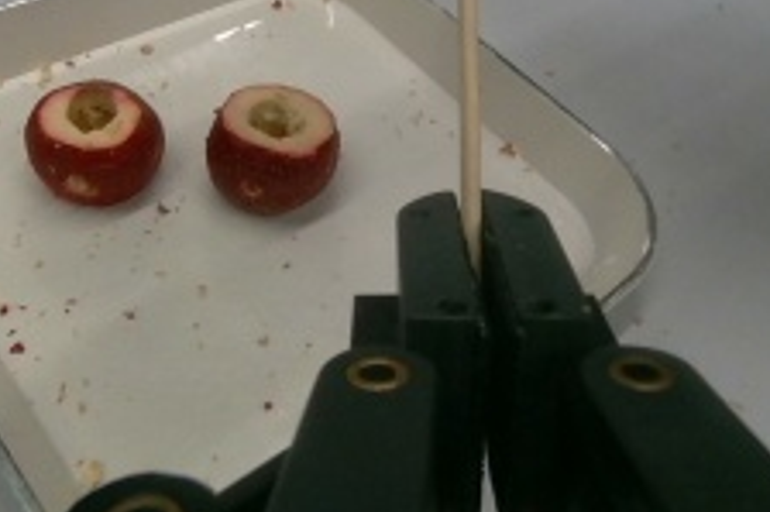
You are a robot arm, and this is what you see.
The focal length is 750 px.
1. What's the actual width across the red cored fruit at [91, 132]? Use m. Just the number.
0.029
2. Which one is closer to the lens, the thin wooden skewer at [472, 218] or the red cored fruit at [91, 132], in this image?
thin wooden skewer
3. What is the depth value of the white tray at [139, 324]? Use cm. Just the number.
15.6
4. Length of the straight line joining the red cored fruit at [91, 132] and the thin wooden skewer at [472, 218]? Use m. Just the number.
0.108
